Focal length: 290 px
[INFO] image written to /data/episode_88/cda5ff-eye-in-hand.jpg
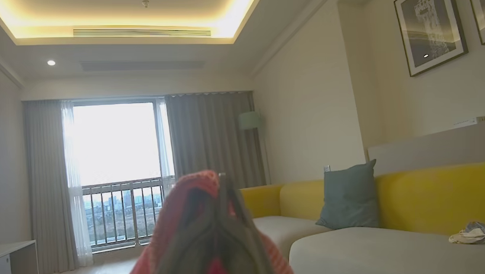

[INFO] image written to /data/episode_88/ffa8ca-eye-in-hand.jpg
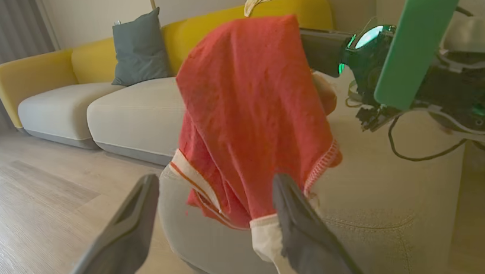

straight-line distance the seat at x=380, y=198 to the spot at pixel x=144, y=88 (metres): 1.37
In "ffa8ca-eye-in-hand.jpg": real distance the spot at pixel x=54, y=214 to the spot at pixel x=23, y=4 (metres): 2.81
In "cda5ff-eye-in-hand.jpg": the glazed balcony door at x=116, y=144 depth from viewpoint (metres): 3.44
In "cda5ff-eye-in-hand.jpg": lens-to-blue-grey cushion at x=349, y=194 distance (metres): 1.89
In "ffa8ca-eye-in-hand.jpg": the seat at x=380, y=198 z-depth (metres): 0.43
